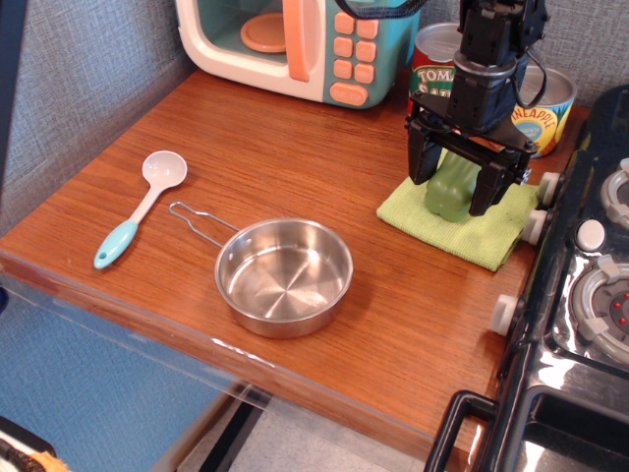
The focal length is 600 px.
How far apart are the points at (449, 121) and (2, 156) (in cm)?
32.6
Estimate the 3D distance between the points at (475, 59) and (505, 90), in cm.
3.7
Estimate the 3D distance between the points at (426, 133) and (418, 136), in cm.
0.7
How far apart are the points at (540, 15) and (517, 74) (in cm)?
4.4
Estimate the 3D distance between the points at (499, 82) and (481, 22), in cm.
4.3
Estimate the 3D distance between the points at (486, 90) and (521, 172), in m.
0.06
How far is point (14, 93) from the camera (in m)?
0.14
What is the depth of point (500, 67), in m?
0.38
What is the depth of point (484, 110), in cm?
39.6
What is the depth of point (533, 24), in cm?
36.5
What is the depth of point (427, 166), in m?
0.47
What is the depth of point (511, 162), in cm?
40.8
